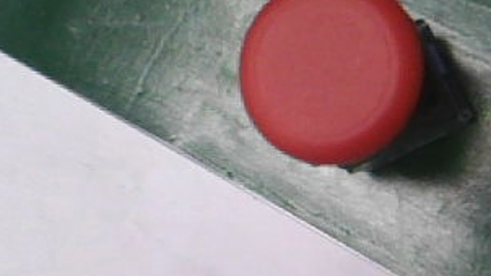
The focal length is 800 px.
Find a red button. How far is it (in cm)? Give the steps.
Location: (330, 64)
Endpoints: (241, 70), (423, 70)
Apparent size = 423 - 241 = 182 px
True size ≈ 3.6 cm
Depth = focal length × true size / apparent size = 800 × 3.6 / 182 = 15.8 cm
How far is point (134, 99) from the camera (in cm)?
25.4
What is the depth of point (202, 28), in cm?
24.9
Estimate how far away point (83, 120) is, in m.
0.34
